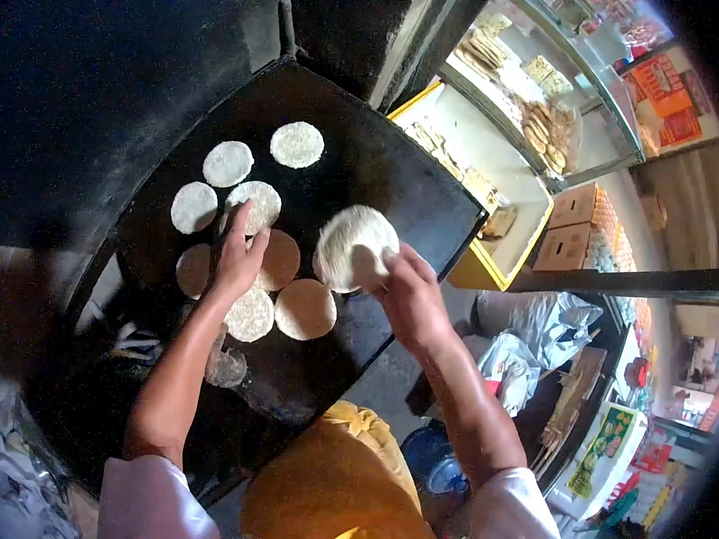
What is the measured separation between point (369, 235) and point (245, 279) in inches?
6.93

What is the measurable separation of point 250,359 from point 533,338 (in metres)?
1.01

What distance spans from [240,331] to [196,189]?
0.29 meters

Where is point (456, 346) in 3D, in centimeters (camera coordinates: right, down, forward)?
(11.2, 8.6, 29.3)

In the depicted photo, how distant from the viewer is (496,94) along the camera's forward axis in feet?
2.28

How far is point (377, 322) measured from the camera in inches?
19.19

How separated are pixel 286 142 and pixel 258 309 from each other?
32.1 cm

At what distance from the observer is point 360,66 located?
54.8 cm

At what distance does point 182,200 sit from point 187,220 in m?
0.05

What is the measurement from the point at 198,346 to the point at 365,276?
0.997 feet

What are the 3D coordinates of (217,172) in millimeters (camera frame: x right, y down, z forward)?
(-269, -190, 457)

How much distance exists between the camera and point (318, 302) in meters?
0.48

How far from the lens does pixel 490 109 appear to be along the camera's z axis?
0.71m

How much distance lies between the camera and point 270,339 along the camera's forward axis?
46.2 centimetres

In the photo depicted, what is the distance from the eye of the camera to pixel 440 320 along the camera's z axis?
0.29m

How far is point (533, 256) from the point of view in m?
1.25

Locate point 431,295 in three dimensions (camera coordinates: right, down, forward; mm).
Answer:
(80, 28, 299)

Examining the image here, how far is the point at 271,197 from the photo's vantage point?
0.47m
